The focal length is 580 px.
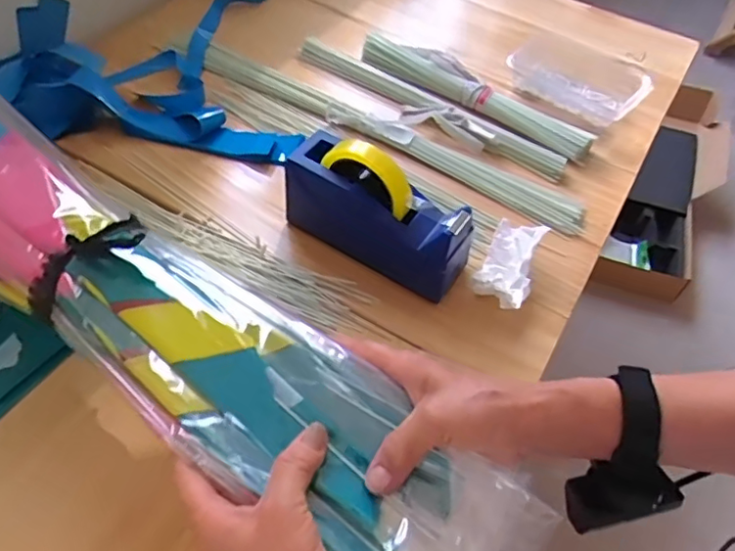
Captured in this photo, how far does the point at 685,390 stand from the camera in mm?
370

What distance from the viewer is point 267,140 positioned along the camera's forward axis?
2.412 ft

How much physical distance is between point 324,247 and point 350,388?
267mm

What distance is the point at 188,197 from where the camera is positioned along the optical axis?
0.680m

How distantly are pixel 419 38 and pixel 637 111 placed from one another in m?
0.359

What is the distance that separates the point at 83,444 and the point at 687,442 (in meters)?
0.470

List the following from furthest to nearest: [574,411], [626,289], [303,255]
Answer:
[626,289], [303,255], [574,411]

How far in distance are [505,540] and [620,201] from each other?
49.6cm

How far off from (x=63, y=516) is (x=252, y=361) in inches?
9.09

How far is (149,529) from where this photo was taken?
1.546 ft

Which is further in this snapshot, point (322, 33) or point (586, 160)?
point (322, 33)

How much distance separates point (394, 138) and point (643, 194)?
869mm

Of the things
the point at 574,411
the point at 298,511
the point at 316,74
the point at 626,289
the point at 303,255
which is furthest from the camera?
the point at 626,289

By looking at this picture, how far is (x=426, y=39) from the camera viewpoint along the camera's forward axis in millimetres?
933

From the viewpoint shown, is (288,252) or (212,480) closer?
(212,480)

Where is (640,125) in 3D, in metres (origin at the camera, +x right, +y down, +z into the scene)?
(0.380, -0.209, 0.801)

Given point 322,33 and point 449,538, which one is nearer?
point 449,538

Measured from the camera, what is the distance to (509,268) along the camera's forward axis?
62.7cm

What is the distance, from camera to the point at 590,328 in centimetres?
126.3

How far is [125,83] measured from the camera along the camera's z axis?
0.797 meters

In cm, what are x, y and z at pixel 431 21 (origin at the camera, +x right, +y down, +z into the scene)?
(10.4, -41.6, 93.8)

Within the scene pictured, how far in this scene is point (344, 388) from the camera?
1.306ft

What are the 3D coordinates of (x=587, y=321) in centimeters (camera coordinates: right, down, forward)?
(48.2, 10.0, 126.1)
